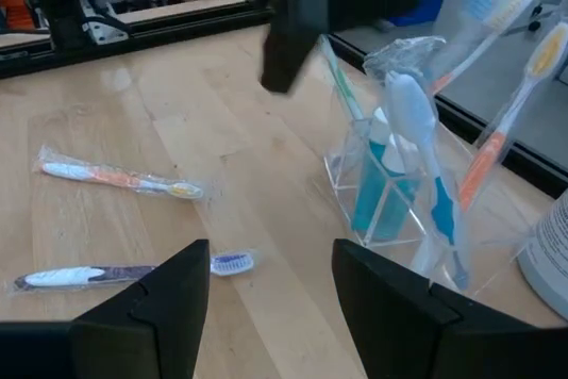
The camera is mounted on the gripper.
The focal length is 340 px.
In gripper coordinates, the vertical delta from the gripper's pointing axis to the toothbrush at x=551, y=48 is 6.5 centimetres up.
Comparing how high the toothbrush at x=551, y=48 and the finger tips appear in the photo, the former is higher.
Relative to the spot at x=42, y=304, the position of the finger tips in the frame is higher.
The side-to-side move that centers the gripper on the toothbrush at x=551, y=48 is 17.1 centimetres to the right.
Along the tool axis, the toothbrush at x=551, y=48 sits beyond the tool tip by 11.9 centimetres.
